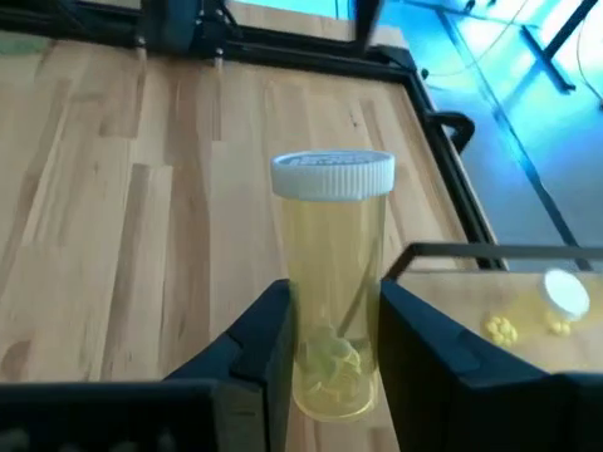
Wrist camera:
Estimate how far from the lens point (x=39, y=180) is. No need to be exact. Don't use digits.
=> Forty-two centimetres.
Estimate how far from the lens point (x=96, y=157) is. No need to be exact. Don't use digits.
=> Forty-five centimetres.
Estimate how far from the lens point (x=303, y=165) is. No need to be exact. Don't use digits.
=> Eight centimetres.
